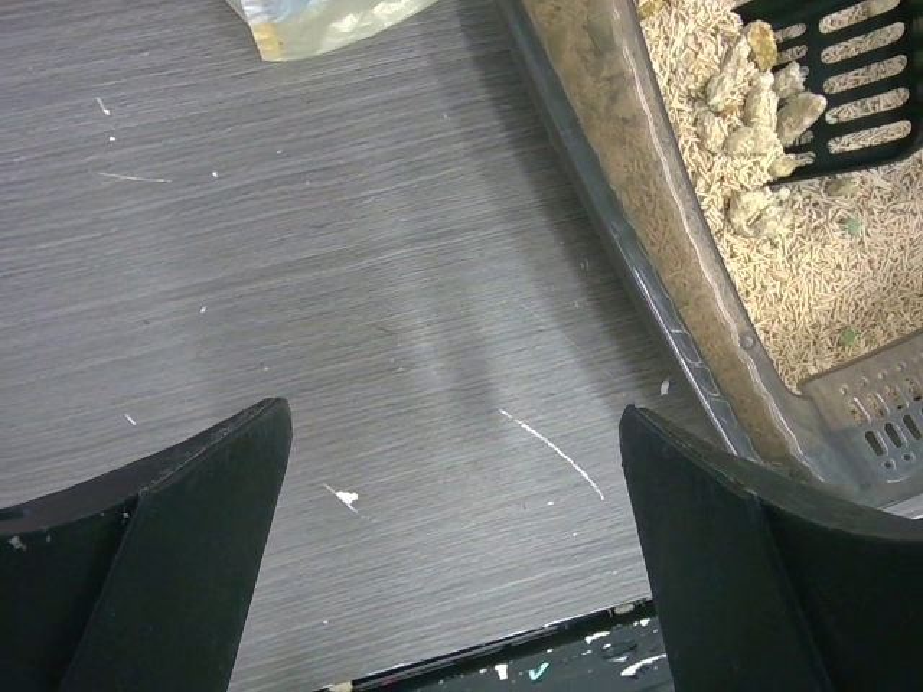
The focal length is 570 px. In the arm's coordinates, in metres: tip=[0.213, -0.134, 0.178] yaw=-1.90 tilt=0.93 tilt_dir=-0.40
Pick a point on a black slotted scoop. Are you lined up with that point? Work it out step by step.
Black slotted scoop: at (902, 49)
Where the gripper would land, going straight down: (425, 391)
Offset right in the picture ≈ 0.246 m
Offset up in the picture ≈ 0.183 m
Picture right, in the arm's axes = (cos(yaw), sin(yaw)) = (cos(-1.90), sin(-1.90)) = (-0.323, -0.946)
Picture up, in the arm's axes = (-sin(yaw), cos(yaw)) = (0.946, -0.323)
Move = offset right × picture right + offset up × picture up = 0.246 × (-0.323, -0.946) + 0.183 × (0.946, -0.323) = (0.094, -0.292) m
New position = tip + move = (0.213, -0.134) + (0.094, -0.292) = (0.307, -0.426) m
Distance to move = √(0.094² + (-0.292)²) = 0.307 m
Lined up (within 0.02 m)? 0.307 ≥ 0.02, so no
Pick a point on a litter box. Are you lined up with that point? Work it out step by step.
Litter box: at (847, 433)
Where the gripper would land, going straight down: (425, 391)
Offset right in the picture ≈ 0.185 m
Offset up in the picture ≈ -0.015 m
Picture right, in the arm's axes = (cos(yaw), sin(yaw)) = (cos(-1.90), sin(-1.90)) = (-0.323, -0.946)
Picture up, in the arm's axes = (-sin(yaw), cos(yaw)) = (0.946, -0.323)
Move = offset right × picture right + offset up × picture up = 0.185 × (-0.323, -0.946) + (-0.015) × (0.946, -0.323) = (-0.074, -0.170) m
New position = tip + move = (0.213, -0.134) + (-0.074, -0.170) = (0.139, -0.304) m
Distance to move = √((-0.074)² + (-0.170)²) = 0.185 m
Lined up (within 0.02 m)? 0.185 ≥ 0.02, so no
